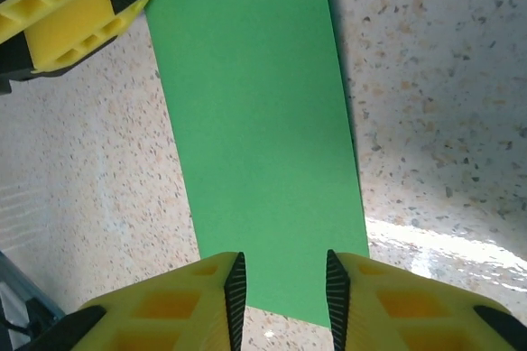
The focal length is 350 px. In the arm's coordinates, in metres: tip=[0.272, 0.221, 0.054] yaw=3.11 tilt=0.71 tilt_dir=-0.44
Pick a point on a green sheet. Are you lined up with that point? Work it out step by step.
Green sheet: pixel (238, 14)
Going straight down, the gripper lands at: (363, 213)
Offset right in the image ~ -0.055 m
Offset up in the image ~ 0.073 m
Image right, in the arm's axes = (cos(yaw), sin(yaw)) = (cos(3.11), sin(3.11)) = (-1.000, 0.032)
Image up, in the arm's axes = (-sin(yaw), cos(yaw)) = (-0.032, -1.000)
Move = offset right * image right + offset up * image up = -0.055 * (-1.000, 0.032) + 0.073 * (-0.032, -1.000) = (0.053, -0.075) m
Target = tip + move = (0.272, 0.221) + (0.053, -0.075) = (0.325, 0.146) m
Length of the move = sqrt(0.053**2 + (-0.075)**2) = 0.092 m
Lined up (within 0.02 m)? 0.092 >= 0.02, so no
